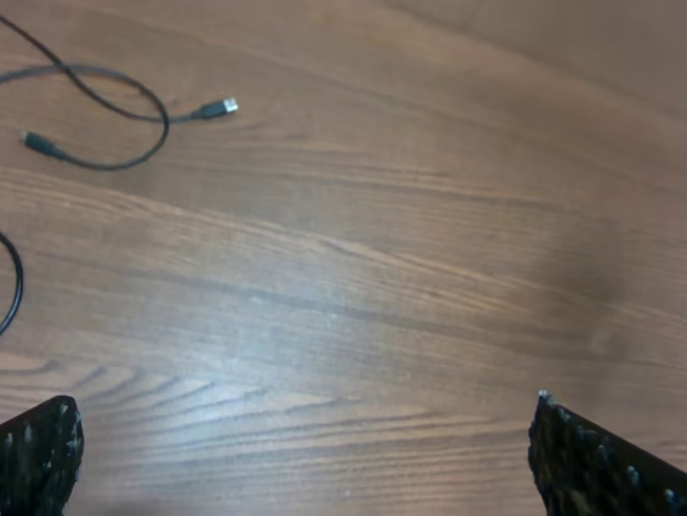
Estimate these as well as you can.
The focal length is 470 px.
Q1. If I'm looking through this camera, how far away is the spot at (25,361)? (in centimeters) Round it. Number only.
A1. 36

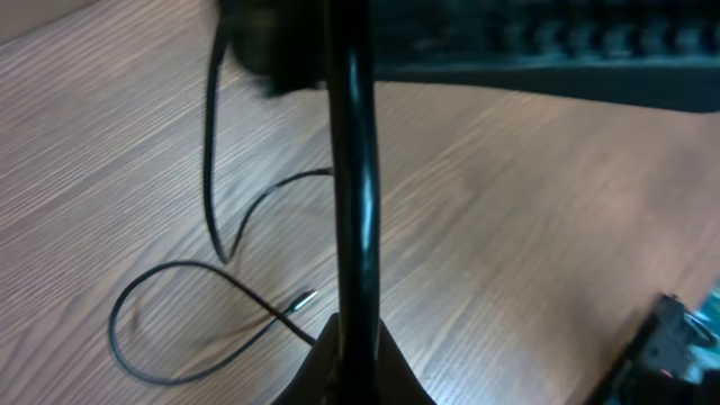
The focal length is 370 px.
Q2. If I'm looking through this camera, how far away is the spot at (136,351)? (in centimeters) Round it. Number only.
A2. 35

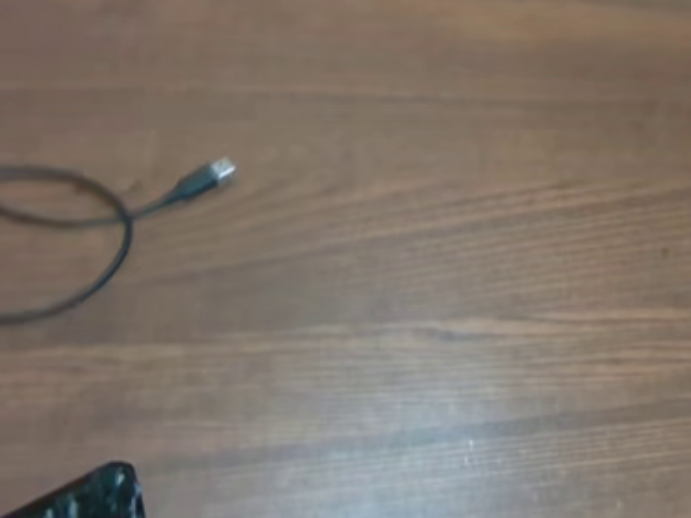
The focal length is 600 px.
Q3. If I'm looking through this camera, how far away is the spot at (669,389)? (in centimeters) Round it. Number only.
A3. 38

